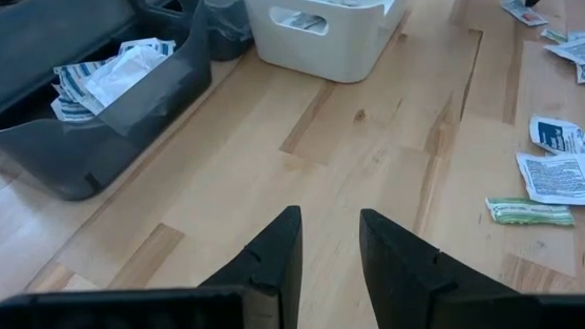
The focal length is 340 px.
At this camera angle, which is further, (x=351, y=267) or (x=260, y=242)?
(x=351, y=267)

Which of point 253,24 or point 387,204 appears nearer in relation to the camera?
point 387,204

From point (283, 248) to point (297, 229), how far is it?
0.013 meters

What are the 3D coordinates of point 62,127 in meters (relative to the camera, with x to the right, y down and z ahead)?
(-0.158, -0.025, 0.236)

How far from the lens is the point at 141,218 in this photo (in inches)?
10.48

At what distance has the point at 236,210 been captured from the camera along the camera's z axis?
0.265 meters

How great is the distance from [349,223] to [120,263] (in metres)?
0.167

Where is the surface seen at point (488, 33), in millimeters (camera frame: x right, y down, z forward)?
(237, -158, 399)

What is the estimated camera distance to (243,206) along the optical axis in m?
0.267

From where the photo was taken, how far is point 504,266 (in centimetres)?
22.5

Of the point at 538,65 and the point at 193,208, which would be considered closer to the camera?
the point at 193,208

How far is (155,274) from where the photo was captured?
237mm

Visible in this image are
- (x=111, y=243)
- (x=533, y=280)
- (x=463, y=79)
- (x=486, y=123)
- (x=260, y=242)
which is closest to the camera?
(x=260, y=242)

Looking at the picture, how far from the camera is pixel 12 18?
0.305 m

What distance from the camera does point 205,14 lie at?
0.321 meters

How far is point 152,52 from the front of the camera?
331mm

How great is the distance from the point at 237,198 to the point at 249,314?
0.235m

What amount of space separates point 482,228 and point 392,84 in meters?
0.170

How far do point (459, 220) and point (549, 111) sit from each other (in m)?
0.164

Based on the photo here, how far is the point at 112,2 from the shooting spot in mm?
366

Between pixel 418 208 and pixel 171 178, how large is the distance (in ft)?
0.660

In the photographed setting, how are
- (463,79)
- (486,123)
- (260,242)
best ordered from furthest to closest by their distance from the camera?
(463,79)
(486,123)
(260,242)

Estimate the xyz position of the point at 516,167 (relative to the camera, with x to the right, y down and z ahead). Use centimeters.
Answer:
(18.5, 0.3, 27.4)
